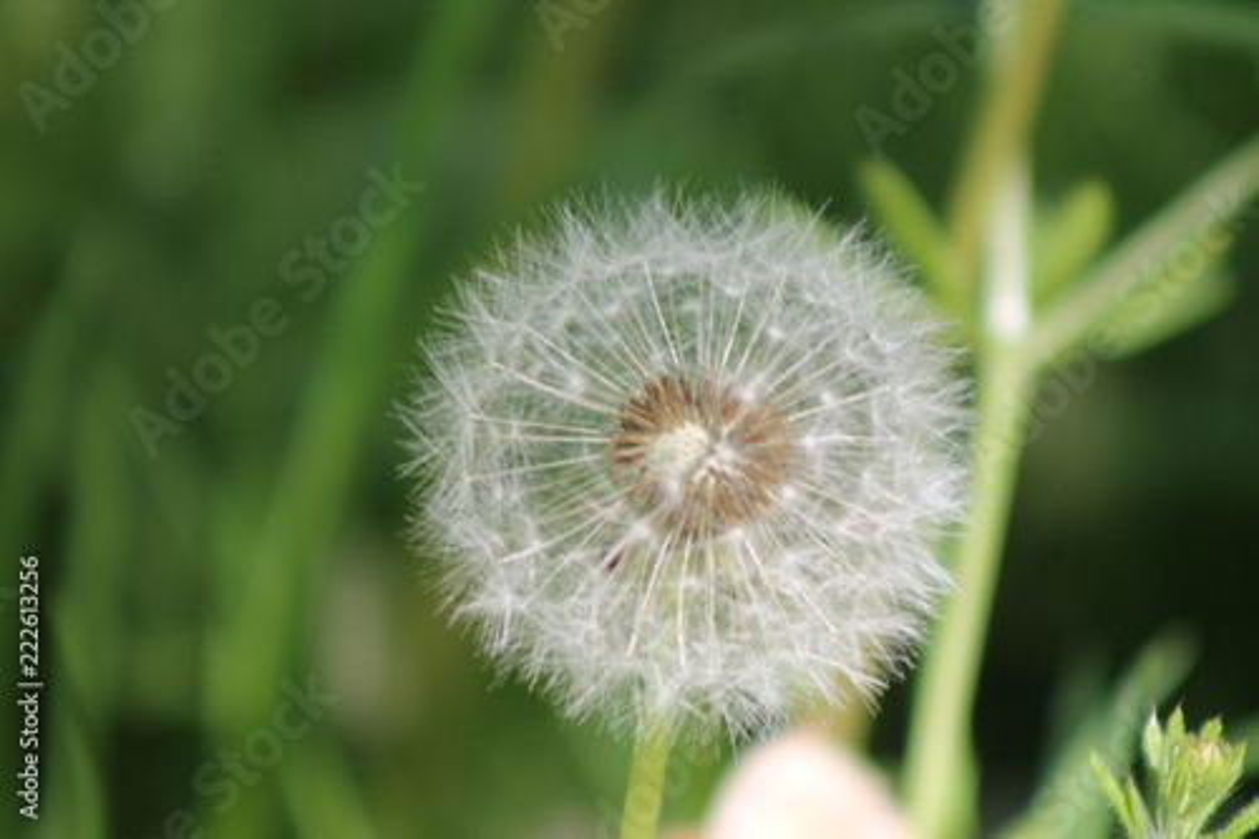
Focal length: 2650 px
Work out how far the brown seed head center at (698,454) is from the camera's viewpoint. 7.6 inches
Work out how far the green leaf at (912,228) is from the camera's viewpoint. 9.7 inches
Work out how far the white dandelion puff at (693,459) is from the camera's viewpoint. 7.6 inches
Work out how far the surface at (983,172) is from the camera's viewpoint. 10.7 inches
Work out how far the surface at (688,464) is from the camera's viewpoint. 7.6 inches
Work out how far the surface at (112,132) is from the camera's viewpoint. 13.3 inches
